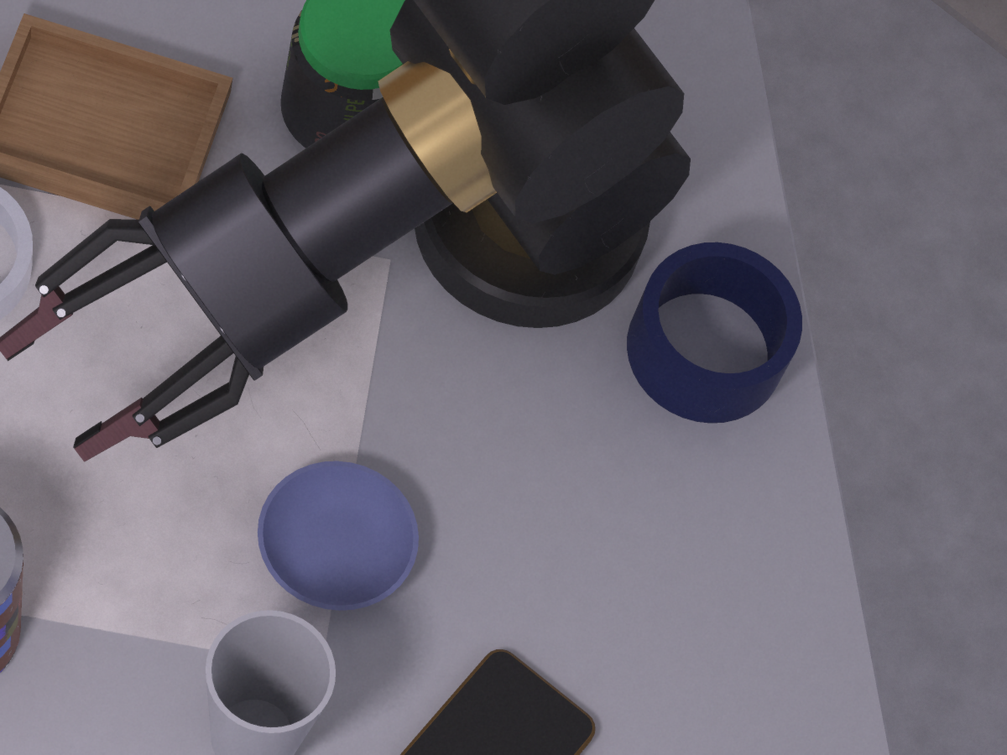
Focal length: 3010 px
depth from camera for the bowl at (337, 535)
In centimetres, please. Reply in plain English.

The bowl at (337, 535) appears at a camera distance of 169 cm.

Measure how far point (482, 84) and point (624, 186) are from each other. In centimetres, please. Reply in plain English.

The distance from point (482, 84) to point (624, 186) is 25 cm.

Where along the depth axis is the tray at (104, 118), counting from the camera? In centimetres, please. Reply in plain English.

The estimated depth of the tray at (104, 118) from the camera is 178 cm.

